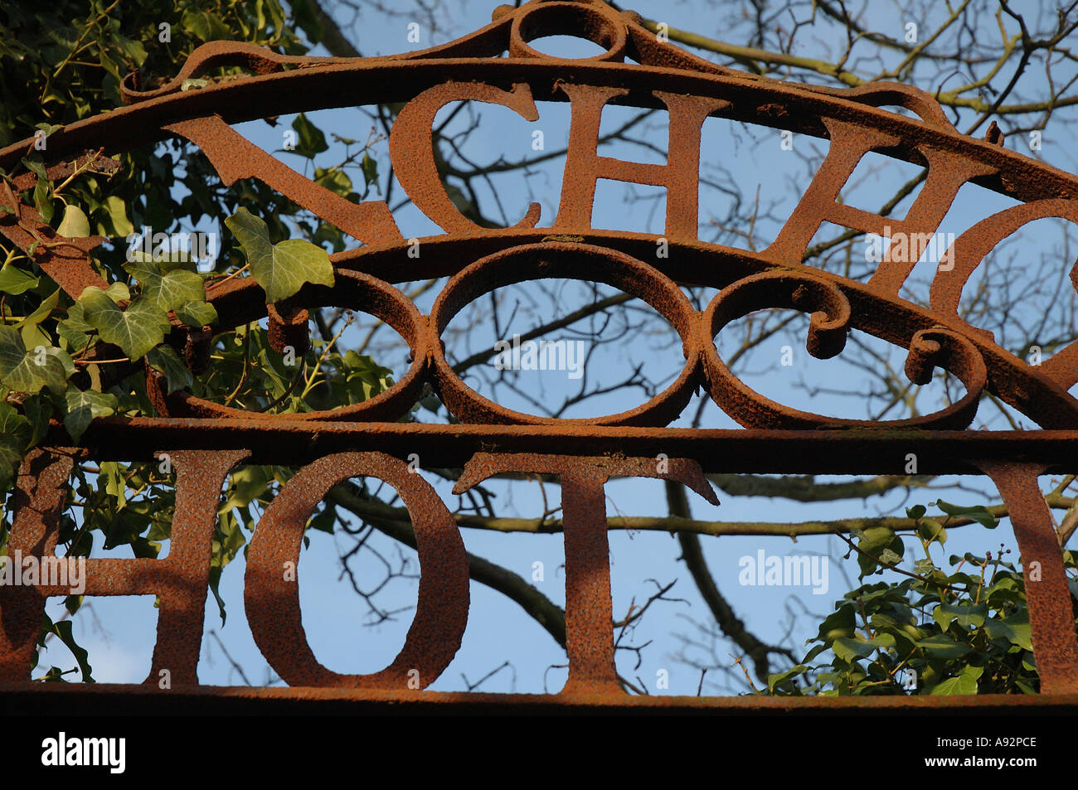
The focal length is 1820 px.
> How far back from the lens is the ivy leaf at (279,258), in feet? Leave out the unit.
4.3
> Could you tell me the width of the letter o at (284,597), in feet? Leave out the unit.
0.5
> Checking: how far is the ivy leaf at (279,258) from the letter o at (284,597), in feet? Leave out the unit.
0.9
